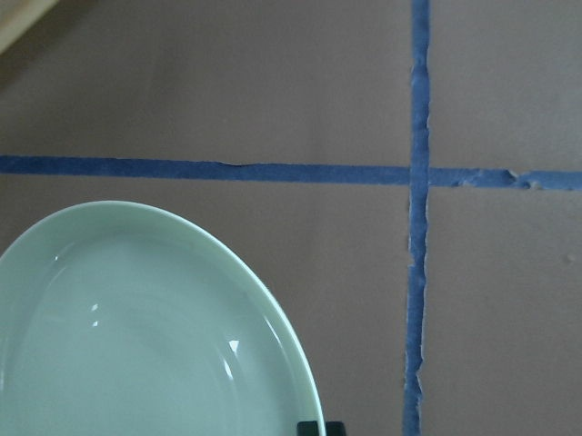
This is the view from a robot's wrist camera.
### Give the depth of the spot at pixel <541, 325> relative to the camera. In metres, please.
0.218

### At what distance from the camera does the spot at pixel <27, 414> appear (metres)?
0.196

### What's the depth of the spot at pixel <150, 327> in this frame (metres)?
0.190

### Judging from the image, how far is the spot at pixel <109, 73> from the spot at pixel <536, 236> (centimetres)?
24.5

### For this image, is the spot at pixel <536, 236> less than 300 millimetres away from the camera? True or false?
True

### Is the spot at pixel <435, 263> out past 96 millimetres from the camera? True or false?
True

